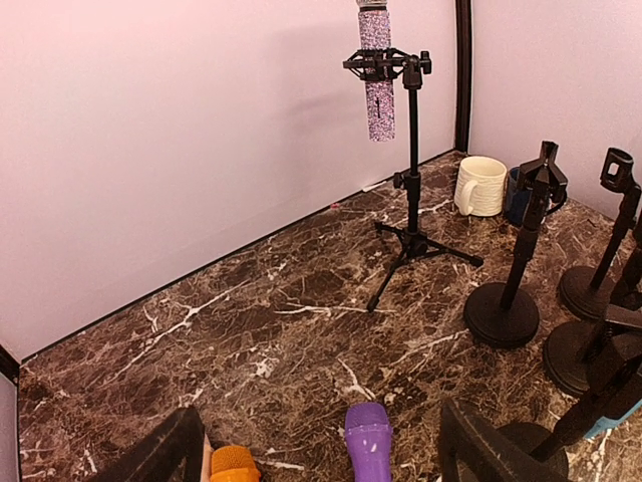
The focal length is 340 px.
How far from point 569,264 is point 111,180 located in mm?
744

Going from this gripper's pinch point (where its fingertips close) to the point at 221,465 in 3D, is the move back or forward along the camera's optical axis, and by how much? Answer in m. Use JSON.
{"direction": "forward", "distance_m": 0.180}

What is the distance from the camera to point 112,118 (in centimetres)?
41.9

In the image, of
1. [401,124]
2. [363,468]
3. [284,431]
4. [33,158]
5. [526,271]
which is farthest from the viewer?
[401,124]

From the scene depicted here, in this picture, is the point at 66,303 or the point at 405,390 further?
the point at 66,303

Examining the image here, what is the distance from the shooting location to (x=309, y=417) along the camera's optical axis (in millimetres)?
351

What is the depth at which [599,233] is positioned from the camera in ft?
1.659

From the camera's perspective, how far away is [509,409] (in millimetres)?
312

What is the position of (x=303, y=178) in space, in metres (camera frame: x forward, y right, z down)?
(0.656, -0.018, -0.123)

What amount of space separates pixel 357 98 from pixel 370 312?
16.63 inches

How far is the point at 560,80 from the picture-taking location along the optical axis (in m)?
0.573

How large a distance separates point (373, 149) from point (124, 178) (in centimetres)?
50.3

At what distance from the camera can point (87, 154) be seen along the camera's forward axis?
1.371ft

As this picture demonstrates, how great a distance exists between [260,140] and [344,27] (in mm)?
269

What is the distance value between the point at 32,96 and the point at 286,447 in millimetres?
549

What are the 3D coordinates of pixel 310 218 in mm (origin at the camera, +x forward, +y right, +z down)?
(671, -5, -46)

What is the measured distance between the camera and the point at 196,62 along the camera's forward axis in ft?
1.481

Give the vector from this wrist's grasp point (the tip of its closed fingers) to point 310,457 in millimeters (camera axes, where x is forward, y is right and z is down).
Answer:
(220, -5, 170)

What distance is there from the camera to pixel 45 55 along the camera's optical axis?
0.319 meters

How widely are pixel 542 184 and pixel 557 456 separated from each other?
0.283 meters

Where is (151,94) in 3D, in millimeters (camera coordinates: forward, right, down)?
(436, -236, -216)

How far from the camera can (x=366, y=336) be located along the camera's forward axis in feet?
1.413

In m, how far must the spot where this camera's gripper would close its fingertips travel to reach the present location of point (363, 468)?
0.234

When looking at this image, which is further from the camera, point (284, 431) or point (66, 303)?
point (66, 303)

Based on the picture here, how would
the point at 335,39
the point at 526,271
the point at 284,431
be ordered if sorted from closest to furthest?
1. the point at 284,431
2. the point at 526,271
3. the point at 335,39

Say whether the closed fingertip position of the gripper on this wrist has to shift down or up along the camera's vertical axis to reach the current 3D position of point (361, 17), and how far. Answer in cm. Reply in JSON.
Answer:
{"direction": "up", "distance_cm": 34.1}

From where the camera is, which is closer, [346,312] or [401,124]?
[346,312]
